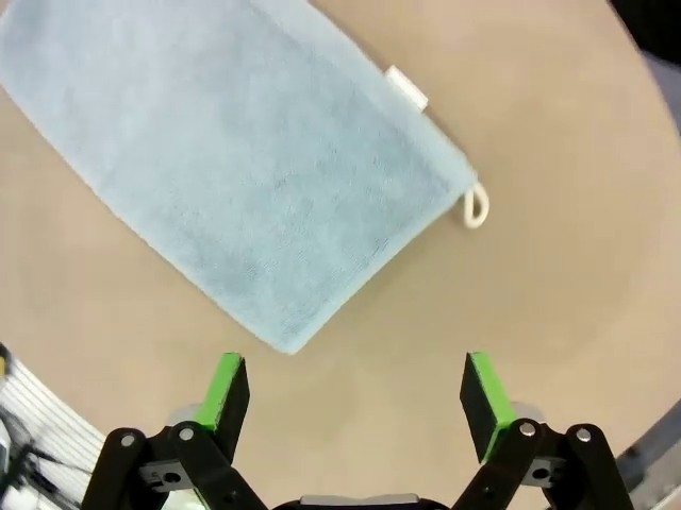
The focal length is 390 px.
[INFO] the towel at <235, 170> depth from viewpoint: 23 cm
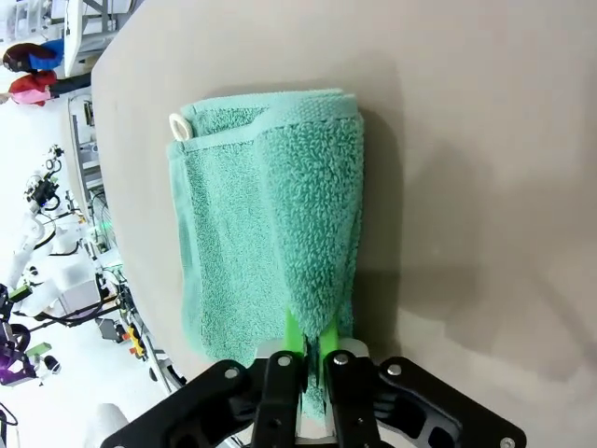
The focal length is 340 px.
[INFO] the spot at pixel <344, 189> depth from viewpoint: 12 cm
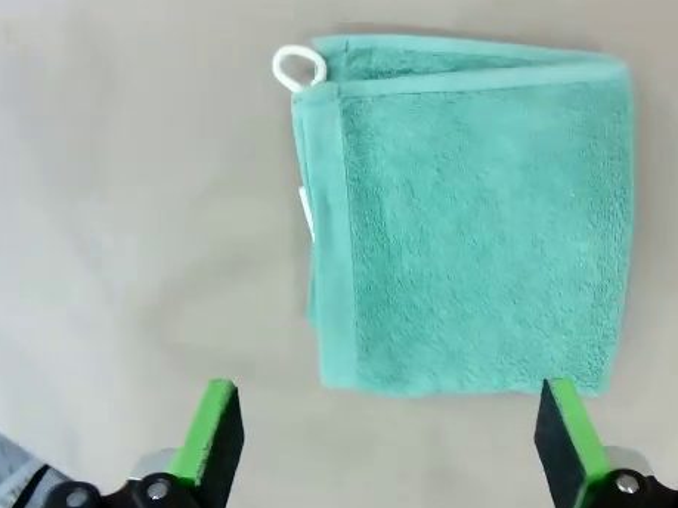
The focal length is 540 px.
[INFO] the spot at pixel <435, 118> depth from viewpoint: 26 cm
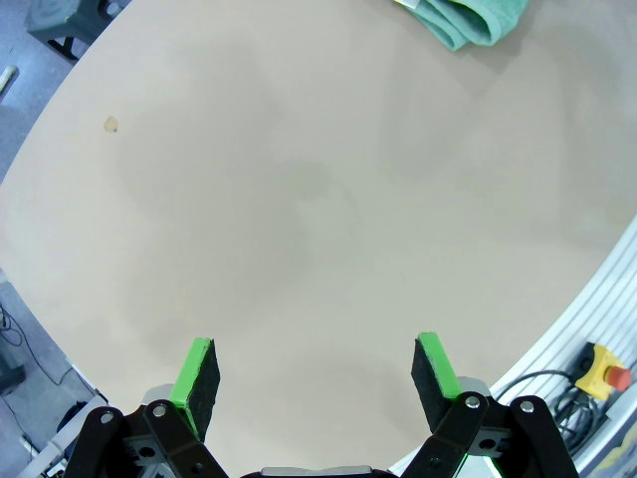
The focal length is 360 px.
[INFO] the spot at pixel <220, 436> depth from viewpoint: 37 cm
